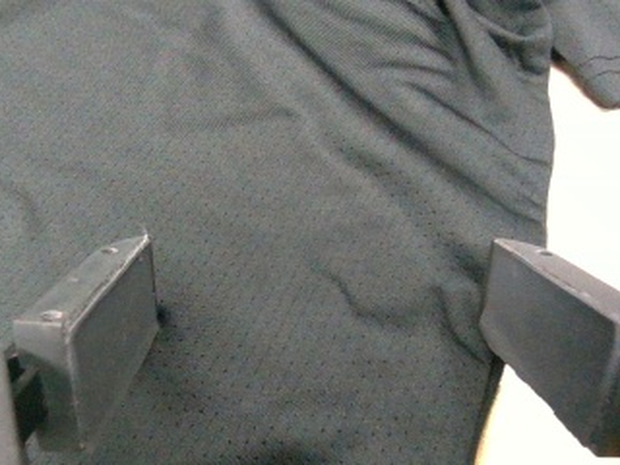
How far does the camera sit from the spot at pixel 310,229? 5.9 in
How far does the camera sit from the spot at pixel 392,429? 4.0 in
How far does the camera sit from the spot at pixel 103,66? 6.9 in
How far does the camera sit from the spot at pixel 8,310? 4.4 in
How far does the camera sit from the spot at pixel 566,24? 7.7 in
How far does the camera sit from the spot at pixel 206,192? 6.0 in
